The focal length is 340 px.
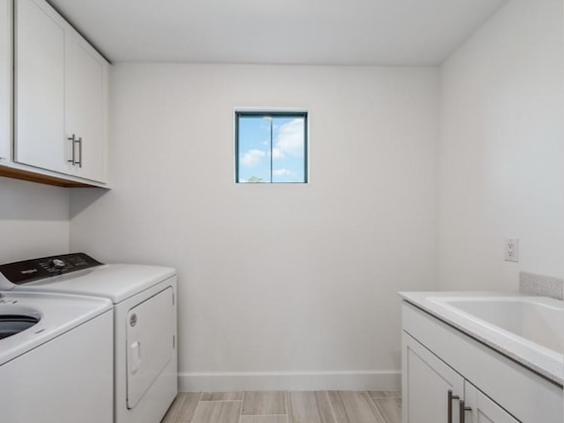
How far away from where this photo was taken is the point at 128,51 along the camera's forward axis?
2.31 meters

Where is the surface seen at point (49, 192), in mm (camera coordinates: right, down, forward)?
(-1542, -125, 2226)

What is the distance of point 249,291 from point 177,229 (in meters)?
0.69

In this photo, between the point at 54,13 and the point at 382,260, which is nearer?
the point at 54,13

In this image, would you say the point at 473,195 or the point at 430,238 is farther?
the point at 430,238

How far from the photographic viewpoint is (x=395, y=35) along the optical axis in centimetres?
213

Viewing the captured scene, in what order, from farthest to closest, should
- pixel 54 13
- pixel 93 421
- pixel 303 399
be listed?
pixel 303 399 > pixel 54 13 > pixel 93 421

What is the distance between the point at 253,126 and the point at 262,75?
1.25 ft

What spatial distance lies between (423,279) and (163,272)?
72.8 inches

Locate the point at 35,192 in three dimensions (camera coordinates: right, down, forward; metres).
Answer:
(-1.53, -0.12, 2.09)

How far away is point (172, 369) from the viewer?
225 cm

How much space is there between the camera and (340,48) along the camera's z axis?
2.28 m

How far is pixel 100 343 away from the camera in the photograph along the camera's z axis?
1.35 metres

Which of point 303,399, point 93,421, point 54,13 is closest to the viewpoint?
point 93,421

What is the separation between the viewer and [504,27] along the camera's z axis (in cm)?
185

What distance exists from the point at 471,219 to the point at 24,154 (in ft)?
8.03

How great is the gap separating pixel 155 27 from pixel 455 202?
7.24ft

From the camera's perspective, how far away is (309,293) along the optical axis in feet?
8.19

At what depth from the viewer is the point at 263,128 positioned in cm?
266

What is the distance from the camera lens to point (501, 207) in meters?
1.86

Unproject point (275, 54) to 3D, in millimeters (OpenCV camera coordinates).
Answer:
(-45, -1080, 2349)

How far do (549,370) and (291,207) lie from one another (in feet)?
6.06
